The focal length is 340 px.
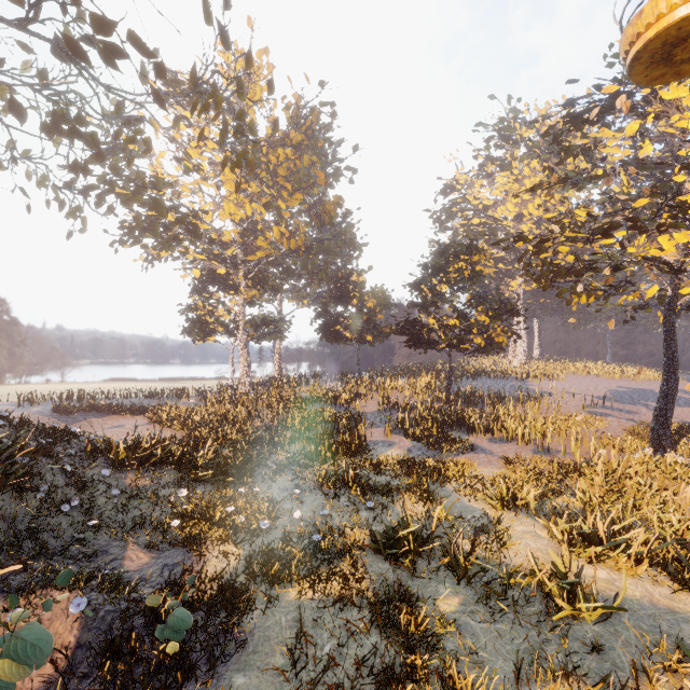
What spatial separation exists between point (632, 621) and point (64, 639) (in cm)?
1044

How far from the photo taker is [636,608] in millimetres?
6812

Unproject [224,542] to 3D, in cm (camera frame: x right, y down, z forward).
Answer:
(-311, 512, 892)

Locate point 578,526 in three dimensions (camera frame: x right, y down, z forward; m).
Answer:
(6.01, 4.68, 8.88)

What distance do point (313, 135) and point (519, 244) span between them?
24.0 meters

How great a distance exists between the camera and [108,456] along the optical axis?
11.4 metres

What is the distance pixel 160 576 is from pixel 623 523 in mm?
11708

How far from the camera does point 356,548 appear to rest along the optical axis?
8.96 metres

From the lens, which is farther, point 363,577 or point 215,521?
point 215,521

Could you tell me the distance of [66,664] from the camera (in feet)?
19.3

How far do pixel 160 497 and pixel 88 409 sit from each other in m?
21.4

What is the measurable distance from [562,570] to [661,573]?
2.53 m

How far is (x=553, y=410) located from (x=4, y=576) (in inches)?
1044

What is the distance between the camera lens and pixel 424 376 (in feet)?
113

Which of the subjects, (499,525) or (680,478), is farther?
(680,478)

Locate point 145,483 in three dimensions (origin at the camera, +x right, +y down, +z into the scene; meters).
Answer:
(-6.36, 4.40, 10.97)

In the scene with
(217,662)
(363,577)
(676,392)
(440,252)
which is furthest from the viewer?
(440,252)

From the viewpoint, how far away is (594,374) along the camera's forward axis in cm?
4400

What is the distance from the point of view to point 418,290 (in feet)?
83.5

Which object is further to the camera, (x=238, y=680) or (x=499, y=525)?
(x=499, y=525)

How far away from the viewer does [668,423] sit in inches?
620

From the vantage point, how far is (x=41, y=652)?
4.53 meters

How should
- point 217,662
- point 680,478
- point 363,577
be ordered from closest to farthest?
point 217,662
point 363,577
point 680,478
